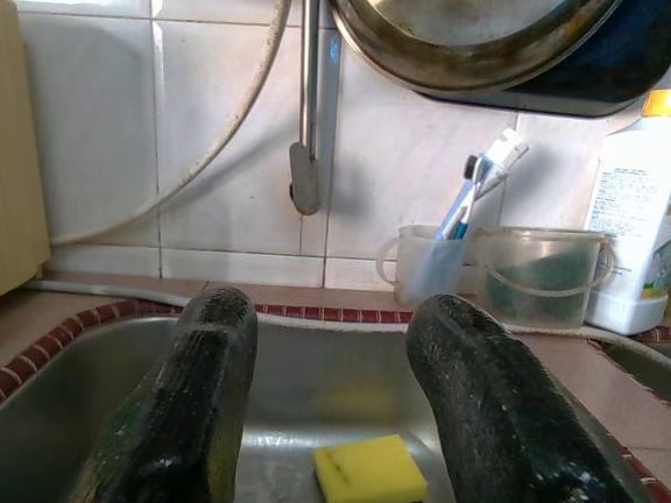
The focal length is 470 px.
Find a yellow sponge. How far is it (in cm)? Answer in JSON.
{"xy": [369, 474], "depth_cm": 44.3}
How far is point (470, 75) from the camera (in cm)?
43.4
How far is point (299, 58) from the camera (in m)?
0.47
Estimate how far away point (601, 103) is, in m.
0.46
